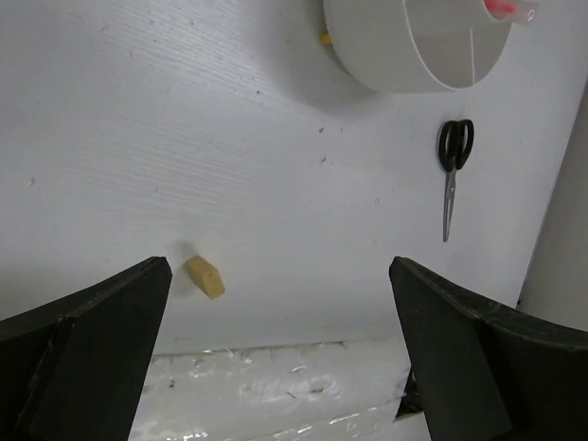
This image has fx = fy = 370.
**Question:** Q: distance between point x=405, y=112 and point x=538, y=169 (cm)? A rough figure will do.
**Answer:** ~38 centimeters

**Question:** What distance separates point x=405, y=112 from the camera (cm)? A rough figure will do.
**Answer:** Estimated at 39 centimeters.

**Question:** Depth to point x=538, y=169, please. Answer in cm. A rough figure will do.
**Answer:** The camera is 62 centimeters from point x=538, y=169.

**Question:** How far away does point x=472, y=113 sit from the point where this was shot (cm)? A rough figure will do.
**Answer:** Roughly 47 centimeters from the viewpoint.

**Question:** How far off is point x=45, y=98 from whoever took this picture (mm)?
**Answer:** Depth: 208 millimeters.

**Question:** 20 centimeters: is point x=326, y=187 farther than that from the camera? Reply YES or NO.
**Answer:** YES

